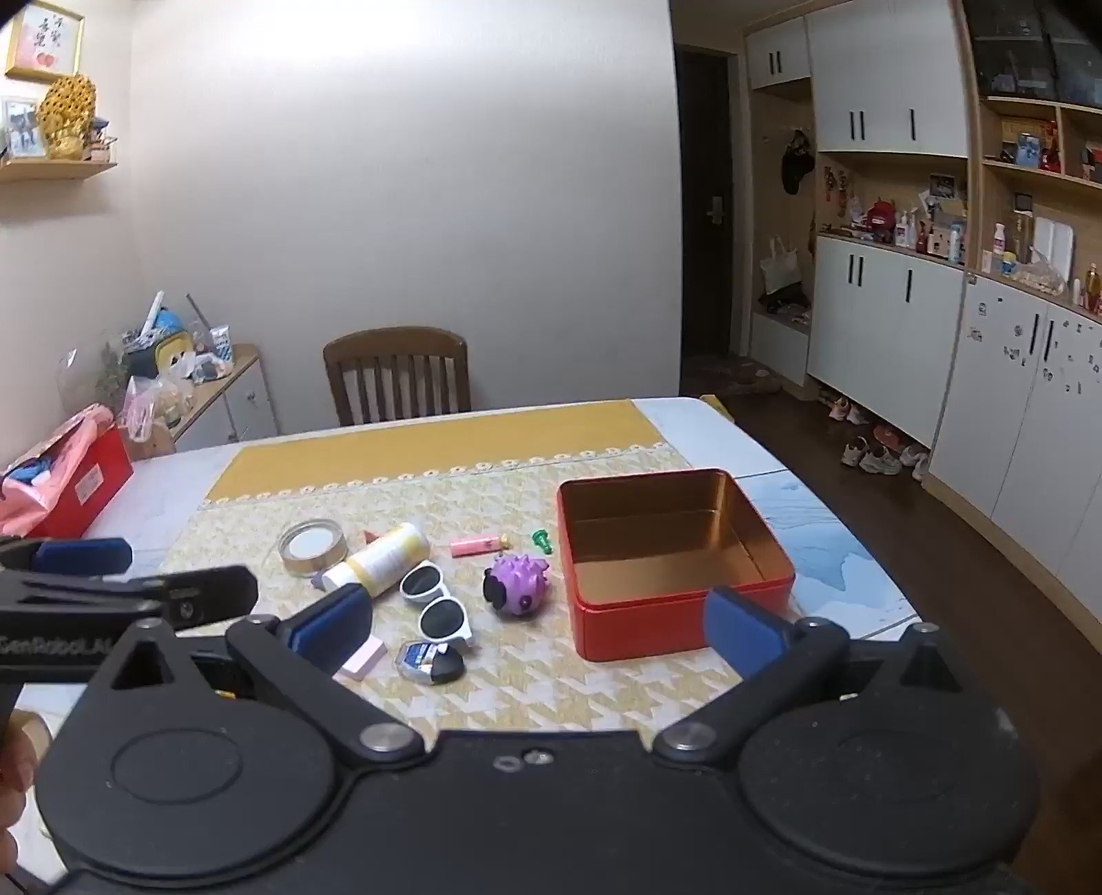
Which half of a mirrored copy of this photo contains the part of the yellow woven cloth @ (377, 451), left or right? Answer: Right
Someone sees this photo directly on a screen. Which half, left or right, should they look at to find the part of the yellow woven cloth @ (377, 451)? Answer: Left
